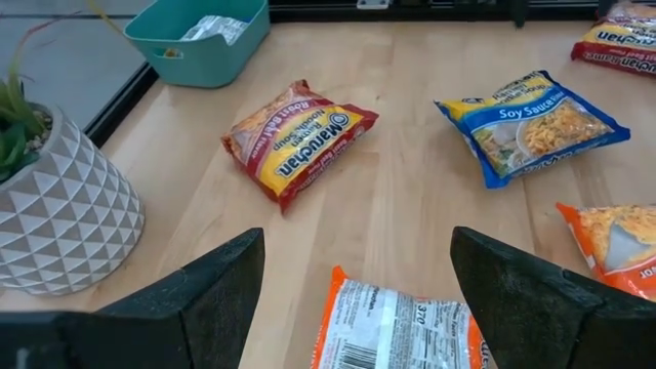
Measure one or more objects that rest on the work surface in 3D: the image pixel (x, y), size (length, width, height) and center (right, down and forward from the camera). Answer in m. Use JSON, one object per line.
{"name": "orange ramen noodle packet", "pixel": [287, 144], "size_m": [0.138, 0.098, 0.045], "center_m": [-0.031, -0.050, 0.354]}

